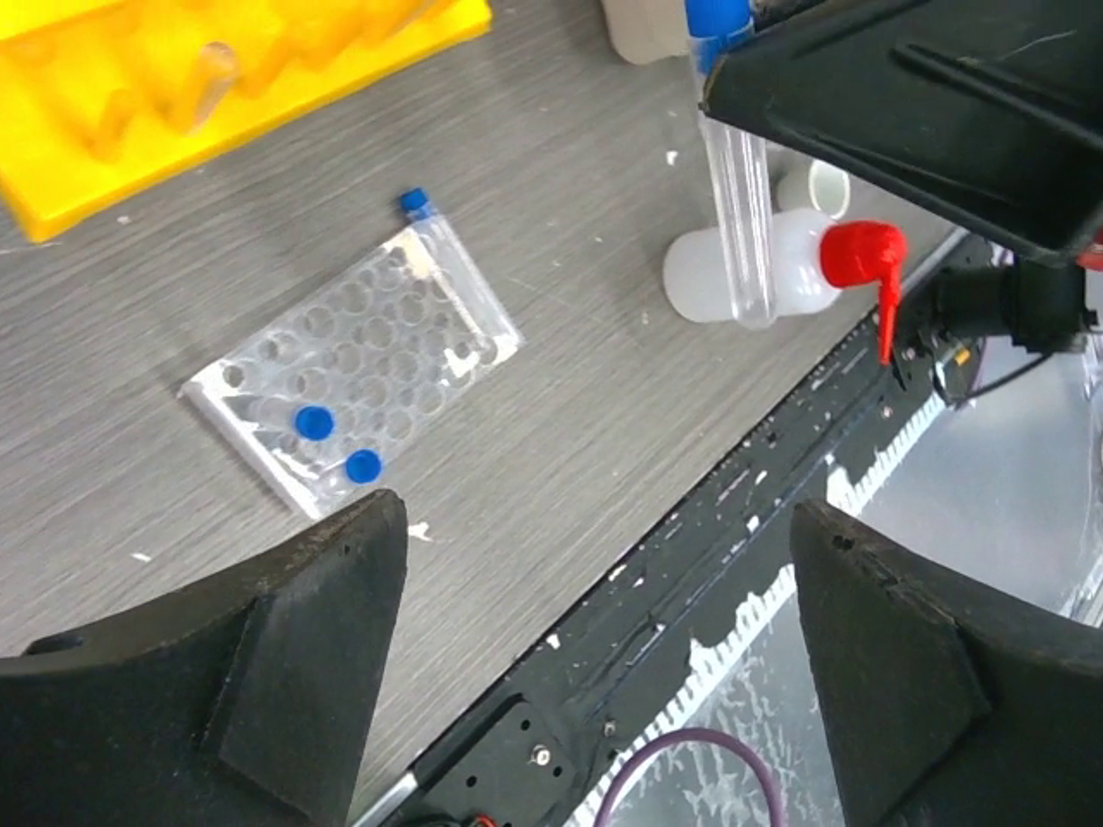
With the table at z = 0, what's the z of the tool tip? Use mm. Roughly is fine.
240 mm

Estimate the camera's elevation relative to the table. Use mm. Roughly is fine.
359 mm

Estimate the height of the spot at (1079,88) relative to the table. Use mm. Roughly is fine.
301 mm

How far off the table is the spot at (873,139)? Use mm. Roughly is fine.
273 mm

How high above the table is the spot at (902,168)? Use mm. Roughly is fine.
275 mm

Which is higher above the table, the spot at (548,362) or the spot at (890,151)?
The spot at (890,151)

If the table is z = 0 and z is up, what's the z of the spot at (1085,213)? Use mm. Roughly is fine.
300 mm

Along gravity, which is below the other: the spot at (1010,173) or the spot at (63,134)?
The spot at (63,134)

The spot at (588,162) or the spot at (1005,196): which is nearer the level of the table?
The spot at (588,162)

